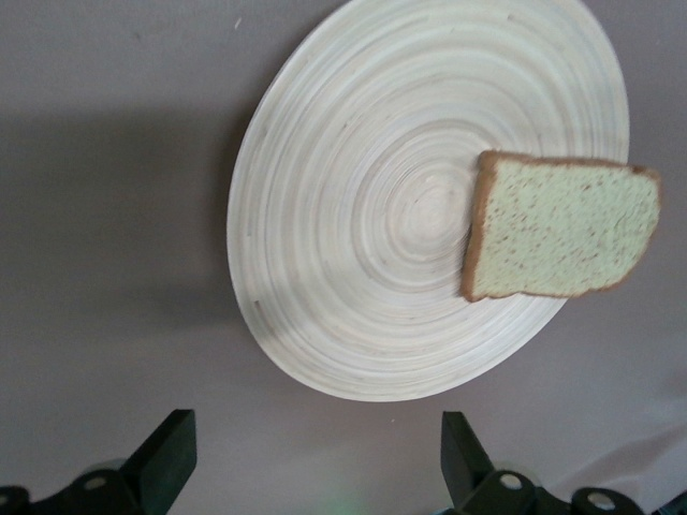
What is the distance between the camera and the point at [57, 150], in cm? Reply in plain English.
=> 21.3 centimetres, roughly.
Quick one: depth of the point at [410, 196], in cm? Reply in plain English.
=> It's roughly 29.0 centimetres from the lens.
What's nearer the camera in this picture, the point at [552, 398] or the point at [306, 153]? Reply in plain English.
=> Looks like the point at [306, 153].
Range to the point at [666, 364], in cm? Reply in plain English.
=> The point at [666, 364] sits about 56.9 centimetres away.
